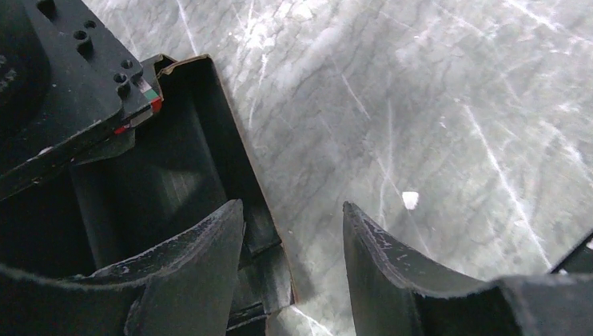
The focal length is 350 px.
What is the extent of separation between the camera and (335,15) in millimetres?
204

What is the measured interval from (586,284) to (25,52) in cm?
12.4

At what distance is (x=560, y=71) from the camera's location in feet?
0.57

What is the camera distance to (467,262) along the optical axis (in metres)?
0.17

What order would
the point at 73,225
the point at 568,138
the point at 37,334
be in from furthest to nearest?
the point at 73,225
the point at 568,138
the point at 37,334

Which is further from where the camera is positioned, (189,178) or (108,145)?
(189,178)

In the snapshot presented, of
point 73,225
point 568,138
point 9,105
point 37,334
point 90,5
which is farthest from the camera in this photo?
point 90,5

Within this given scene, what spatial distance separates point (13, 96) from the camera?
0.09 meters

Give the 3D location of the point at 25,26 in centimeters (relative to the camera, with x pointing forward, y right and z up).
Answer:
(9.2, -7.1, 3.7)

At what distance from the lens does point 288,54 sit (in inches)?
8.21

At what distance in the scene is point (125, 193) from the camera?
0.739 feet

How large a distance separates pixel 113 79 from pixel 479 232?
178mm

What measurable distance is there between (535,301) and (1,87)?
11.5cm

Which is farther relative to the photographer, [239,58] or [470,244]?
[239,58]

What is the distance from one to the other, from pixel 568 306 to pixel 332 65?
0.18m

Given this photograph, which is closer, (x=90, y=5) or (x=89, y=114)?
(x=89, y=114)

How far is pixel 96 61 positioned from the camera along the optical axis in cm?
12.0

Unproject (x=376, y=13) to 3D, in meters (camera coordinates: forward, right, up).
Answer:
(0.198, 0.047, 0.090)

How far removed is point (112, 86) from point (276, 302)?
13.8cm

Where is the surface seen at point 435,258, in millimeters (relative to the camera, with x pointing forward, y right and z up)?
(179, 74, -47)

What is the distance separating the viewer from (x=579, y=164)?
167 mm

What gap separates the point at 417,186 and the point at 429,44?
7.9 centimetres

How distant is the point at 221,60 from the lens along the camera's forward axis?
218mm
